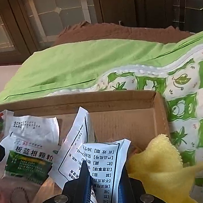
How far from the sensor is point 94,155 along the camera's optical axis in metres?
0.107

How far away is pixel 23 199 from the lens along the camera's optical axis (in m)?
0.156

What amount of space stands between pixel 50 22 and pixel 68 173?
1.146 meters

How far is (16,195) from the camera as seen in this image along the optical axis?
155 mm

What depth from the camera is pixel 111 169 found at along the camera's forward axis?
0.102 meters

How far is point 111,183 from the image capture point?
9.8 centimetres

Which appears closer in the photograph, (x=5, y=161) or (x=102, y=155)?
(x=102, y=155)

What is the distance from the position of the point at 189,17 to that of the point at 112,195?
93.7 centimetres

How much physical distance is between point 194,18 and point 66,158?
0.928 metres

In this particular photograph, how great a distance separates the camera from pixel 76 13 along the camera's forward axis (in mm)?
971

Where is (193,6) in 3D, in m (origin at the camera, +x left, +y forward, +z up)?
(-0.448, 0.715, 0.488)

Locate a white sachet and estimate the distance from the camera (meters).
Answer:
(103, 168), 0.103 meters

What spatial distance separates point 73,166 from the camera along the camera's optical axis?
0.377 feet

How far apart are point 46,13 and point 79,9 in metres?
0.237

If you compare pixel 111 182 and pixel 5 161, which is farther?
pixel 5 161

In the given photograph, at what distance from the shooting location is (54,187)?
0.155 meters

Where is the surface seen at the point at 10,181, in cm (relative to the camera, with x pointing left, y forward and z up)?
(10.0, 16.2, -8.4)
